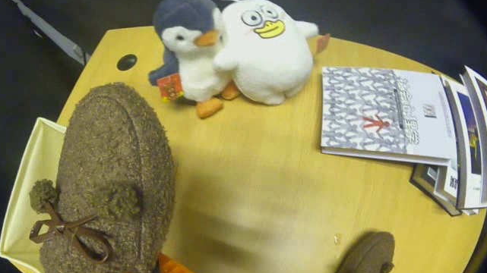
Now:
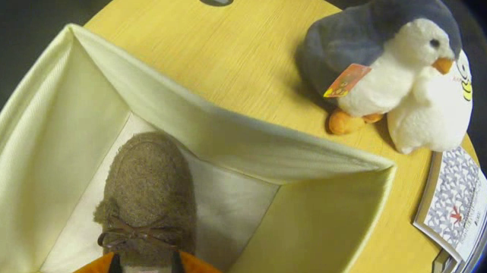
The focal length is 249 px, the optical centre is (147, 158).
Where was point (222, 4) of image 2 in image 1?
[131, 66]
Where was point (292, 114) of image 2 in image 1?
[175, 117]
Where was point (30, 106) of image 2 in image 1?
[32, 149]
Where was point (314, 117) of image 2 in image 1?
[190, 113]
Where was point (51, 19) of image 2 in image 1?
[48, 103]
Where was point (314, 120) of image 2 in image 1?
[190, 114]
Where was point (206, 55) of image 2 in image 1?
hidden
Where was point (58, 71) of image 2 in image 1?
[39, 134]
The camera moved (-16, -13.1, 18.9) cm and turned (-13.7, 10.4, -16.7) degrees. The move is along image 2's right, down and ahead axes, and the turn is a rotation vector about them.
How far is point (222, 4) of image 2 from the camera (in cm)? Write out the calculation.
In image 1: (131, 66)
Lens distortion: too large to triangulate
Depth by eye ≈ 30.9 cm
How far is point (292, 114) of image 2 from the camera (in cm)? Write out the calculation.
In image 1: (175, 117)
Lens distortion: too large to triangulate
Depth by eye ≈ 25.8 cm
